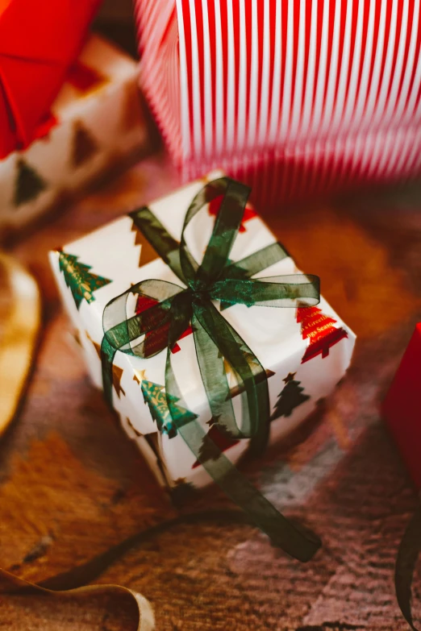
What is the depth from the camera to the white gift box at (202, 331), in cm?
35.6
